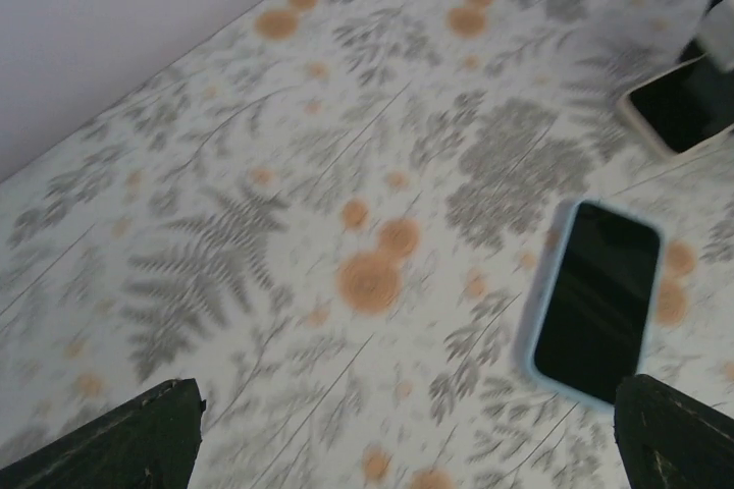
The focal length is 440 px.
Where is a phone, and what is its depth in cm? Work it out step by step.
Pixel: (594, 305)
Edges: (543, 287), (648, 321)
Size in pixels = √((648 − 543)² + (321 − 287)²) = 110 px
Actual size ≈ 7.8 cm
Depth = focal length × actual size / size in pixels = 440 × 7.8 / 110 = 31.2 cm
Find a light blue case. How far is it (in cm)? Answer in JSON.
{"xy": [588, 401], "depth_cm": 29.2}
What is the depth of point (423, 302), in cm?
31.7
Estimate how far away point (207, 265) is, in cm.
31.7
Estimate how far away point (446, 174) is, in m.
0.359
